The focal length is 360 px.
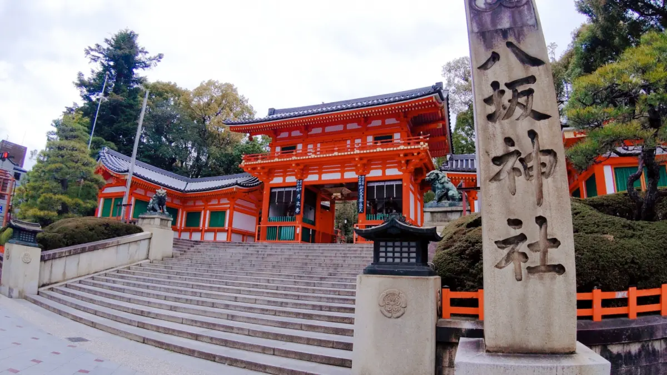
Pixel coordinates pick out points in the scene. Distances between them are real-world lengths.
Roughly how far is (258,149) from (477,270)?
2722 centimetres

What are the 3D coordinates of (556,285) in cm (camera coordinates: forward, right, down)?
(311, 194, 85)

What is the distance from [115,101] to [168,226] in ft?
76.8

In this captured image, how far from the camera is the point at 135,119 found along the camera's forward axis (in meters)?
32.4

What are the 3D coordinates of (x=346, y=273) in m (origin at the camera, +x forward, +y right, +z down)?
(9.56, 0.33, 2.29)

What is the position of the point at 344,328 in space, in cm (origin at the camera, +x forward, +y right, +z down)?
(600, 18, 236)

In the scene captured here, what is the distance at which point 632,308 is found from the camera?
445 cm

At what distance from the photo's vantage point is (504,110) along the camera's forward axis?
3.54m

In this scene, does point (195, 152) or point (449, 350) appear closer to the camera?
point (449, 350)

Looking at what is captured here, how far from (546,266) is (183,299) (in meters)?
7.73

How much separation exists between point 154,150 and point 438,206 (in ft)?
94.3

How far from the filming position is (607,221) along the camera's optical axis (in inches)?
241

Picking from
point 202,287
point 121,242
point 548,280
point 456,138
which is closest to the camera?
point 548,280

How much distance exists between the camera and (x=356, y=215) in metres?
32.2

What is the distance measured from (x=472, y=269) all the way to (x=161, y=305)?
669 cm

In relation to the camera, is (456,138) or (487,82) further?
(456,138)

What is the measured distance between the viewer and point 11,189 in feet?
105

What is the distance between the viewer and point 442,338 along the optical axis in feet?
13.8

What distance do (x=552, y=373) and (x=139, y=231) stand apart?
13.7 metres

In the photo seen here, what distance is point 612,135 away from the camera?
22.2ft

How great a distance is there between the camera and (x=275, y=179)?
19375 mm

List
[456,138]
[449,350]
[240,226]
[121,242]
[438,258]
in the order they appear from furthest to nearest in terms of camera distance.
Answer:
[456,138], [240,226], [121,242], [438,258], [449,350]

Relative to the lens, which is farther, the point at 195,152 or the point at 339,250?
the point at 195,152
